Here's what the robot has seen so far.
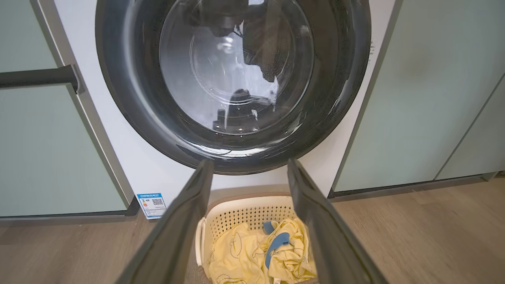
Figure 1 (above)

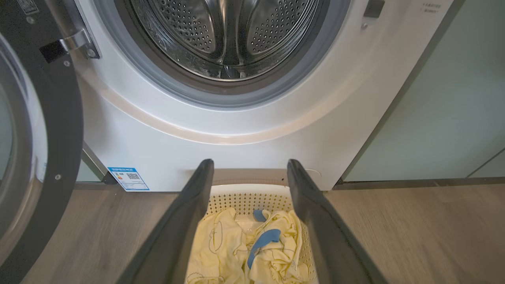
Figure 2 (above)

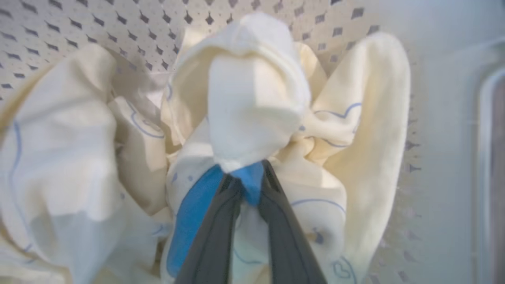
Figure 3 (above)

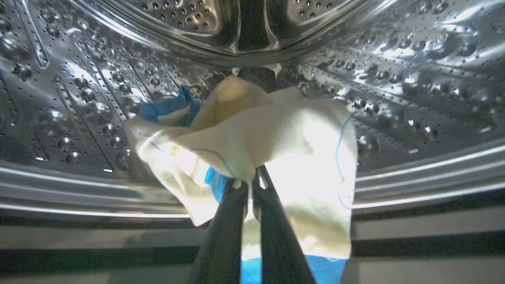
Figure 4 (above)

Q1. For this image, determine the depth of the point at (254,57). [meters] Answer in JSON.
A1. {"value_m": 0.288}

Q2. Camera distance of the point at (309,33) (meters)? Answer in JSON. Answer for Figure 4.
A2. {"value_m": 0.260}

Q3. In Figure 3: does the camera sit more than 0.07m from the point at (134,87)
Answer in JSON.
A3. {"value": true}

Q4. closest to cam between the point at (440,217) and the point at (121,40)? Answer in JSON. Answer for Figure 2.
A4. {"value": "point at (121,40)"}

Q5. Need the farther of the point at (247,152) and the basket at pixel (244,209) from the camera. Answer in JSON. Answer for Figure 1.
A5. {"value": "basket at pixel (244,209)"}

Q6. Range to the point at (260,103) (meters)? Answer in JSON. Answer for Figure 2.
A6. {"value_m": 0.363}

